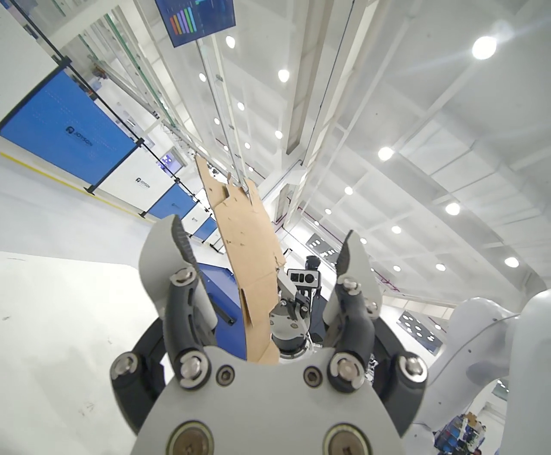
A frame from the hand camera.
I'm trying to tell which is farther from the camera, pixel (x=43, y=190) or pixel (x=114, y=202).
Pixel (x=114, y=202).
I need to know if pixel (x=44, y=167) is closer than 4 meters to the camera. Answer yes or no.
Yes.
Of the two, pixel (x=108, y=232) and pixel (x=92, y=418), which is closest to the camera?
Pixel (x=92, y=418).
Measure the straight-line distance from pixel (x=108, y=232) to pixel (x=92, y=418). [meters]
2.77 meters.
Along the viewing direction, how far away is pixel (x=74, y=138) in meters?
2.36 meters.
Could you estimate how far pixel (x=59, y=151) is from the camera in meters?
2.32 meters.
